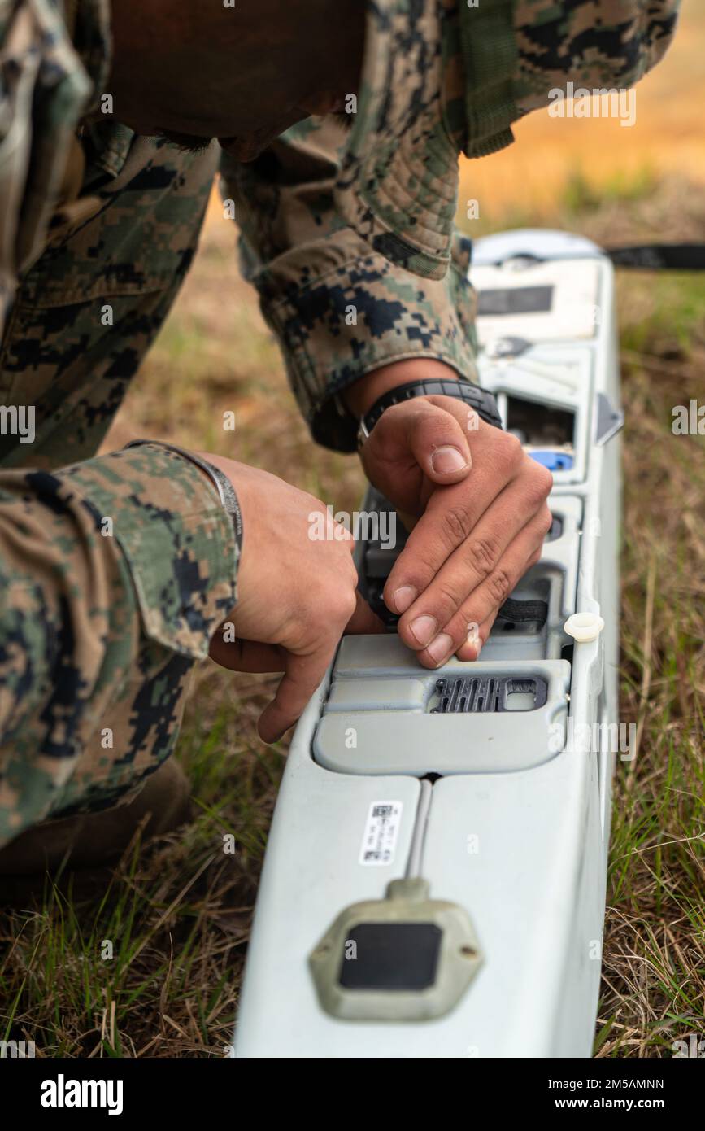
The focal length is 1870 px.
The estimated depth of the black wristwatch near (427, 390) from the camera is 105.1 centimetres.
